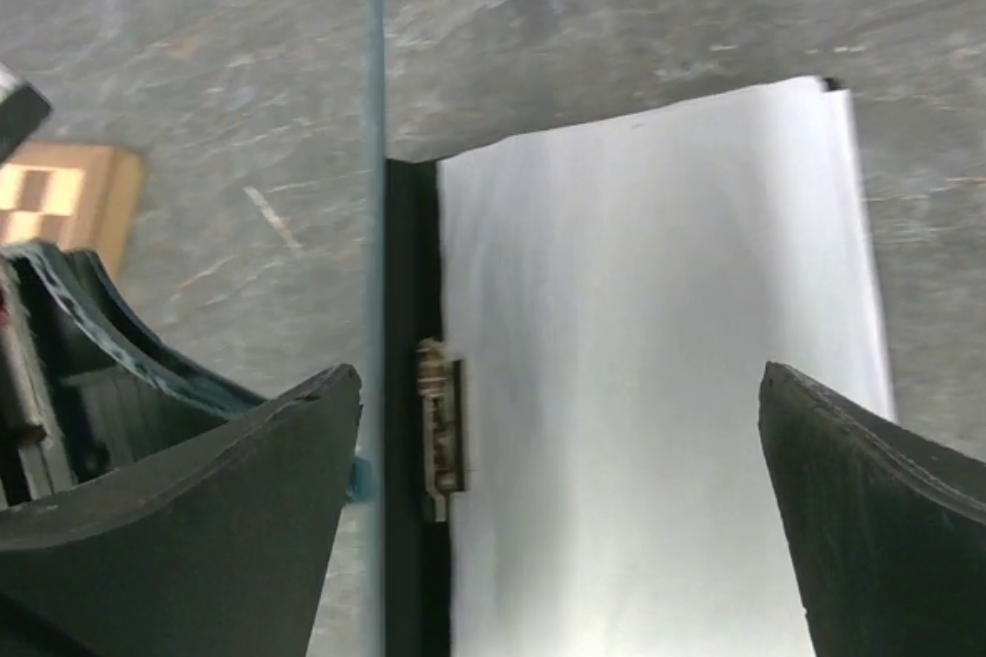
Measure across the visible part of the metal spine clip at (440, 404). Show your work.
True size ≈ 9.4 cm
Edge pixels: (438, 341), (446, 518)
Size in the image = sqrt((446 - 438)^2 + (518 - 341)^2) = 177 px
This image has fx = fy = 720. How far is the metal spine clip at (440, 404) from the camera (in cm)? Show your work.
Distance from the camera = focal length * true size / size in the image = 720 * 9.4 / 177 = 38.2 cm
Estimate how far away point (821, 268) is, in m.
0.34
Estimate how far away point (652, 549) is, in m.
0.34
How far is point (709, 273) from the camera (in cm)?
35.4
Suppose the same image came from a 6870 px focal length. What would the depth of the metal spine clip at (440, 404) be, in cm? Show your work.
Distance from the camera = focal length * true size / size in the image = 6870 * 9.4 / 177 = 364.8 cm
